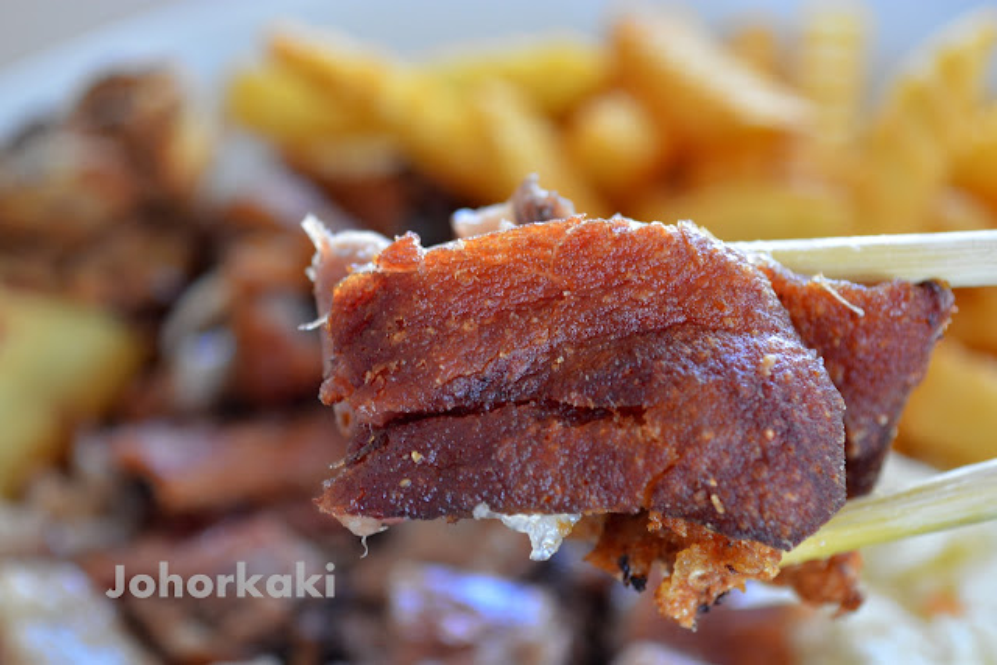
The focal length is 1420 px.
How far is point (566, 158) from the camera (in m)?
0.241
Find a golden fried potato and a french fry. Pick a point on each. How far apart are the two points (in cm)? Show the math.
Golden fried potato: pixel (754, 209), depth ≈ 22.3 cm
French fry: pixel (398, 108), depth ≈ 23.5 cm
Difference in the image plane ≈ 6.0 cm
Depth difference = 23.5 - 22.3 = 1.2 cm
Total distance = √(difference in the image plane² + depth difference²) = √(6.0² + 1.2²) = 6.1 cm
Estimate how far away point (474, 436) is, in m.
0.133
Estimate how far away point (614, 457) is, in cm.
13.1
